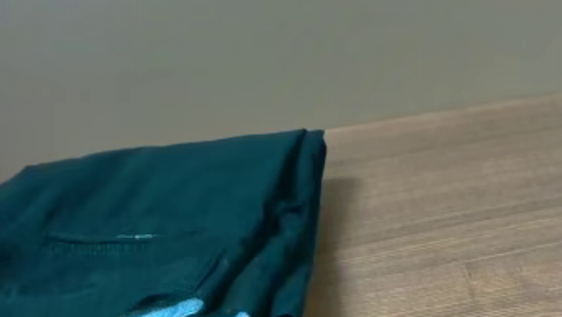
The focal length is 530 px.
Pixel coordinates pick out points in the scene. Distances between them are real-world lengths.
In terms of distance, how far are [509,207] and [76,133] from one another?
47.7 cm

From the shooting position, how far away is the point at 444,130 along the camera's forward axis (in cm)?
55.0

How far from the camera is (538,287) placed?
320 mm

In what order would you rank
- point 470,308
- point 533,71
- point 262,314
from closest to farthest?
1. point 262,314
2. point 470,308
3. point 533,71

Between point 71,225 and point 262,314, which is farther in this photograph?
point 71,225

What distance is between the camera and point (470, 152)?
495mm

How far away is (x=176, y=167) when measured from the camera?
45.0 cm

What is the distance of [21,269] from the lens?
14.78 inches

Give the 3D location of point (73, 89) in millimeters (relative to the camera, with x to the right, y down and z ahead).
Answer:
(-219, -72, 609)

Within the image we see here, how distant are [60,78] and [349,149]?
31.6cm

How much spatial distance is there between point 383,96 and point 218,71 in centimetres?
18.4

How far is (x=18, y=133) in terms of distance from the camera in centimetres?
63.8

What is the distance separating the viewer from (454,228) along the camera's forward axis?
39.5 cm

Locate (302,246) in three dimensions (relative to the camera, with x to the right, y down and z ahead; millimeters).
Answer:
(16, 60, 356)

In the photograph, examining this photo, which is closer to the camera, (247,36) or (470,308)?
(470,308)

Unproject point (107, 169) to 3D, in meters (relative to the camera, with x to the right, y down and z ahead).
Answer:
(-0.142, 0.010, 0.467)

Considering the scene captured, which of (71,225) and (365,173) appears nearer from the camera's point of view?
(71,225)

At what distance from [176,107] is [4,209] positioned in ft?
0.739

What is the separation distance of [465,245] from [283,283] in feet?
0.491

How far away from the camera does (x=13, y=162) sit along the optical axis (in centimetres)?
65.5

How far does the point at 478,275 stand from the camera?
0.343 metres

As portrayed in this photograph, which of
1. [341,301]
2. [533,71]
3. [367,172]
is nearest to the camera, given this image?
[341,301]

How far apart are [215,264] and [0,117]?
427 mm
